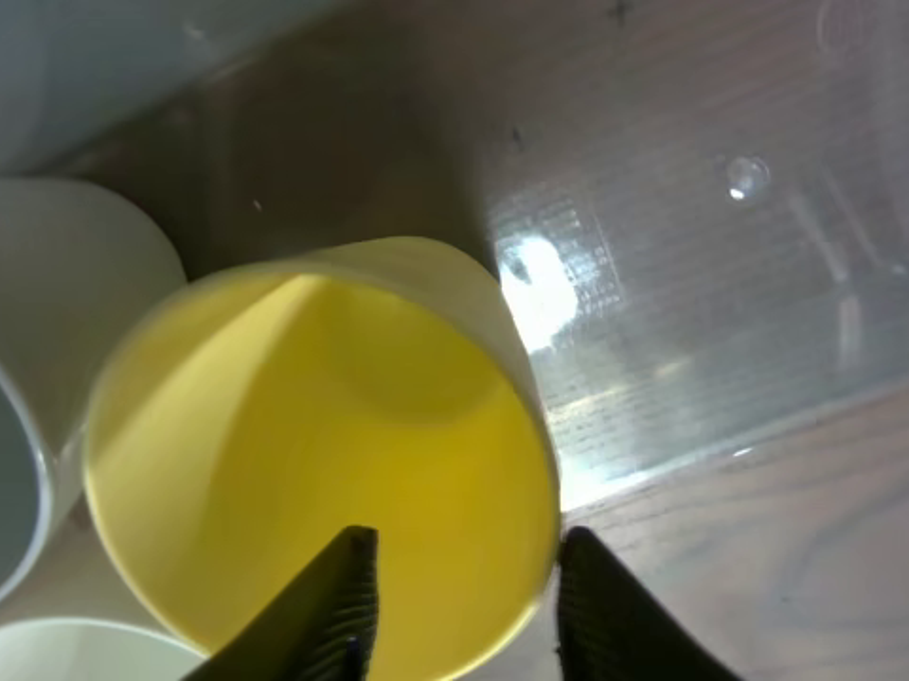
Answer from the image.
Moving straight along its axis, the tool tip reaches the level of the yellow cup after 0.059 m.
From the hand's current position, the yellow cup is to the left.
